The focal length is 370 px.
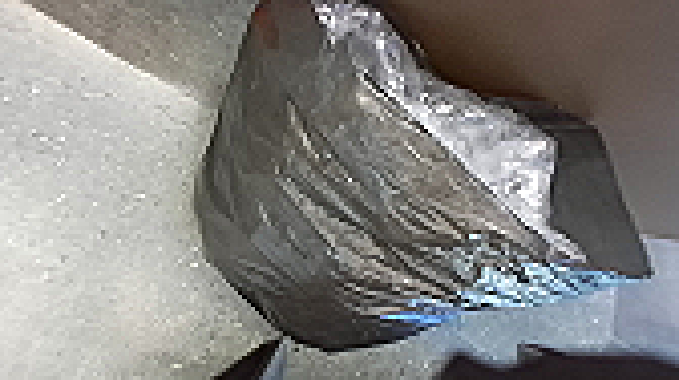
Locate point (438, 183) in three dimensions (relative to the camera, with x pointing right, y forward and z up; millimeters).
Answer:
(54, 199, 3)

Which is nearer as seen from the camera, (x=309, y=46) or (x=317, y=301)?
(x=309, y=46)

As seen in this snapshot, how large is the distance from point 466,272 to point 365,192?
0.080 metres

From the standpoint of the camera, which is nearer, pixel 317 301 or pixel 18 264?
pixel 317 301

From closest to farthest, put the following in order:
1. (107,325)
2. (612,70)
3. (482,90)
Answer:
(612,70) → (482,90) → (107,325)

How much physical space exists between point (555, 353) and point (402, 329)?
0.206m

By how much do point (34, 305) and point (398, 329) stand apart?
368 mm

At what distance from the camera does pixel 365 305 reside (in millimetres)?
264

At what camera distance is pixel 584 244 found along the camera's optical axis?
9.79 inches

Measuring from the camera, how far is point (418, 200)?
0.671 feet

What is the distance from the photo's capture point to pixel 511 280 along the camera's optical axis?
0.719 ft

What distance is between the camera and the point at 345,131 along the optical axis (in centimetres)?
20.5

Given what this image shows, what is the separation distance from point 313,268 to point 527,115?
0.228 metres

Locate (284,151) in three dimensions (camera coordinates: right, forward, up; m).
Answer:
(-0.034, 0.228, 0.024)

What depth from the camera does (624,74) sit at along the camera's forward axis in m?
0.276

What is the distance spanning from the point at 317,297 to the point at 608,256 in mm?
199

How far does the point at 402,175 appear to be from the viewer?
0.203 metres

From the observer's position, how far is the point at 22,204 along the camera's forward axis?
1.202ft

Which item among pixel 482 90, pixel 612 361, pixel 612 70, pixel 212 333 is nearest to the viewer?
pixel 612 361

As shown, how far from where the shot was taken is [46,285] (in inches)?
14.84

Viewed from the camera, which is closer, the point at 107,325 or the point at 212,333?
the point at 107,325

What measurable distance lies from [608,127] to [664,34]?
0.392 ft

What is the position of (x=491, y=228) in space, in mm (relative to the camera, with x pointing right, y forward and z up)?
(81, 196, -21)
